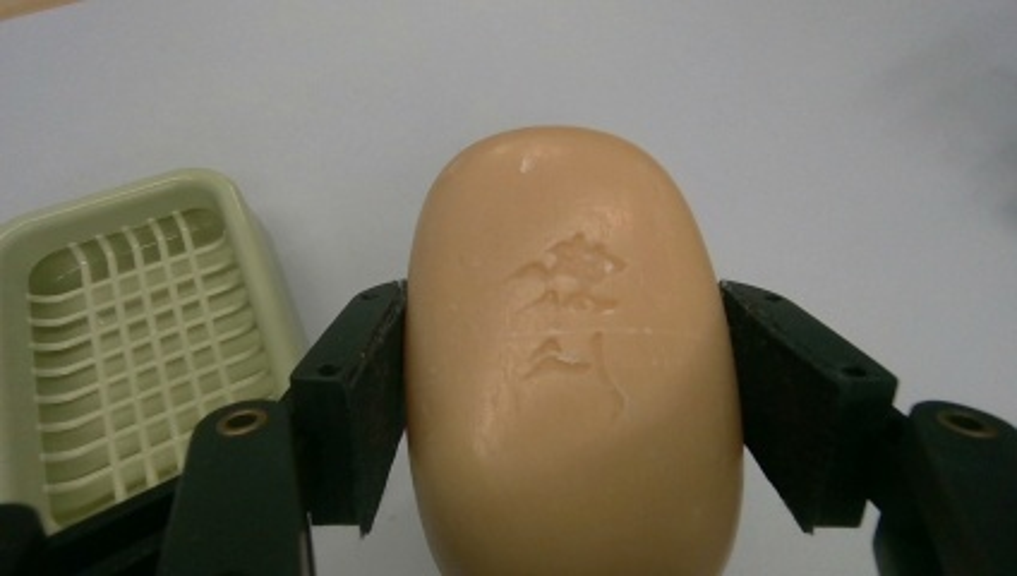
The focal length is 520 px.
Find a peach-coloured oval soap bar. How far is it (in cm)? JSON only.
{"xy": [574, 392], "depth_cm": 7.4}
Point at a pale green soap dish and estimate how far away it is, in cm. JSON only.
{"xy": [149, 334], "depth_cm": 17.7}
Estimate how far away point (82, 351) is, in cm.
17.4
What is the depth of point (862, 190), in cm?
25.0
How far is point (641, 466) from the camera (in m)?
0.071
